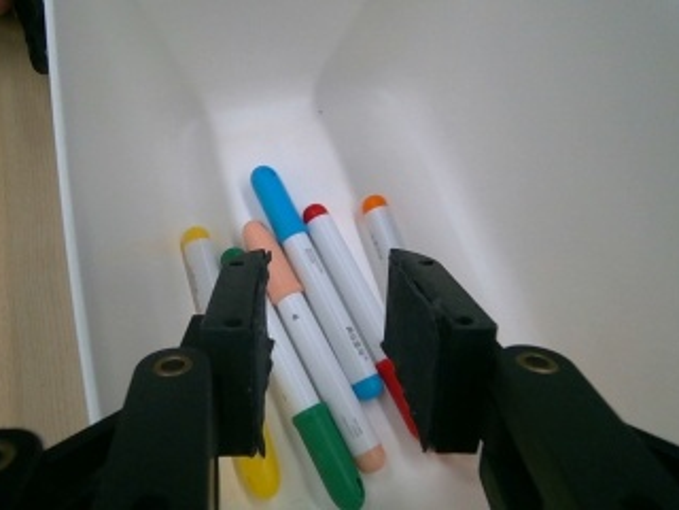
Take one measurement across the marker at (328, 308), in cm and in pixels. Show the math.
Physical size ≈ 13.6 cm
Endpoints: (257, 168), (374, 397)
Size in the image = √((374 - 257)² + (397 - 168)²) = 257 px
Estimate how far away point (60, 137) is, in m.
0.107
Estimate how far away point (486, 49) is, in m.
0.222
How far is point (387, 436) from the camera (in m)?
0.221
